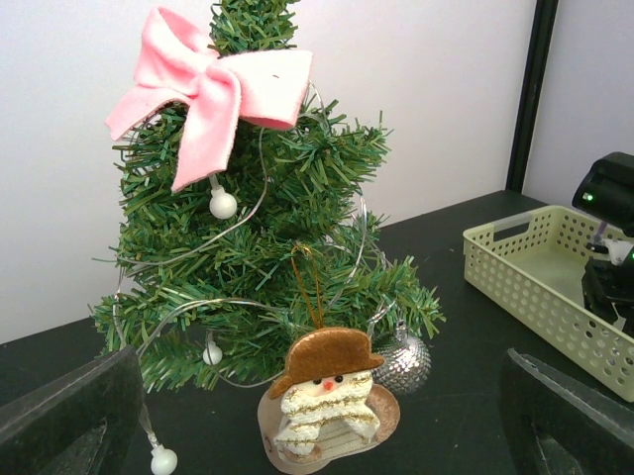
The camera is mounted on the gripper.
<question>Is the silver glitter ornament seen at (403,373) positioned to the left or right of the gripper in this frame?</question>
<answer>right</answer>
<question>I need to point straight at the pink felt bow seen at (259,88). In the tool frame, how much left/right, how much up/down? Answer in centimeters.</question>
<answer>3.0 centimeters left / 5.7 centimeters up</answer>
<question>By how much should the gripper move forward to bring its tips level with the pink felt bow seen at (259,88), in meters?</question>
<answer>0.120 meters</answer>
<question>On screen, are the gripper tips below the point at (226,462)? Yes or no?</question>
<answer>no</answer>
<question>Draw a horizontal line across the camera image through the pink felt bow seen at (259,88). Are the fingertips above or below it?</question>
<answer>below</answer>
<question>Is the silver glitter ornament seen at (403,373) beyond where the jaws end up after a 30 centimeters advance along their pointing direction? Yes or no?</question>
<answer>no</answer>
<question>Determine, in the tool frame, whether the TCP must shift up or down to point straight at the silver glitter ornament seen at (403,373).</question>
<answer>down</answer>
